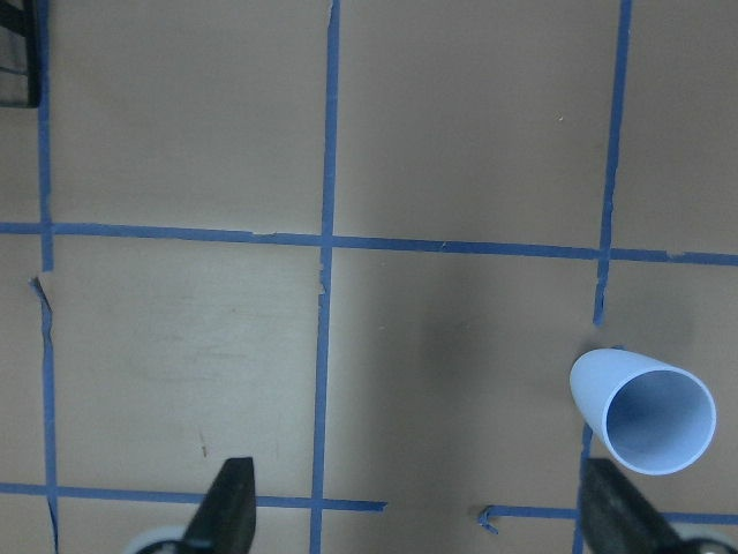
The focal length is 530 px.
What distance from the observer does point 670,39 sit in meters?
0.447

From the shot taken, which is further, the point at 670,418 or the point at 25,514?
the point at 25,514

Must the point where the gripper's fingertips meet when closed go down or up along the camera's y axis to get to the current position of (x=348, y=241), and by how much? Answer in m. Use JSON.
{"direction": "up", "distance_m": 0.090}

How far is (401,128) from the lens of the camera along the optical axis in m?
0.452

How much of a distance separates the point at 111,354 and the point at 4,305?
4.00 inches

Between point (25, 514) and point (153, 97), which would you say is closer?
point (153, 97)

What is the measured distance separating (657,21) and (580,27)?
0.214 feet

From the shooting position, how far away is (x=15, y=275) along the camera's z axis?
0.461 m

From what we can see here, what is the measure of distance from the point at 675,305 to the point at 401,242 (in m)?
0.246

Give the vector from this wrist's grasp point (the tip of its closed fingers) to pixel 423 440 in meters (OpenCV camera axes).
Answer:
(0.034, 0.087, 0.319)

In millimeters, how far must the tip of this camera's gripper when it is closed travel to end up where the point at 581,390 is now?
315

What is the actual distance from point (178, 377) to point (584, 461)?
370mm

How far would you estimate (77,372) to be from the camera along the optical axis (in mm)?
470

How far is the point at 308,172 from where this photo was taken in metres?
0.455

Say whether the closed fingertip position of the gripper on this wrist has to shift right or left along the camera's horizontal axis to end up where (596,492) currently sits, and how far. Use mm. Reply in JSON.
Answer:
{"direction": "right", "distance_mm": 44}

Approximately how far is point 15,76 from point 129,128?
9.7cm

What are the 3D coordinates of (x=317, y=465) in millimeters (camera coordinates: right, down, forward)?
(-49, 167, 480)

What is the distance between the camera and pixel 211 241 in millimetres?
460

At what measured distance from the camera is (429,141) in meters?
0.453

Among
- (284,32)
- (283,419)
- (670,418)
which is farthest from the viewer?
(283,419)

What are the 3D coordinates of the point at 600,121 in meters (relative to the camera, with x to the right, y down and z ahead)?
(0.193, -0.133, 0.453)

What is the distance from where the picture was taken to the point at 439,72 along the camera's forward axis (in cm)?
44.8

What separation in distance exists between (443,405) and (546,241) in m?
0.169

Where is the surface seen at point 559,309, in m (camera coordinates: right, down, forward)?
(0.164, 0.027, 0.469)

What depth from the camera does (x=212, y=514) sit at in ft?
0.381

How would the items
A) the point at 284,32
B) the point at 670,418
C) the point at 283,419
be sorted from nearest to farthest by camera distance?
the point at 670,418, the point at 284,32, the point at 283,419

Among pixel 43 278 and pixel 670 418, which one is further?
pixel 43 278
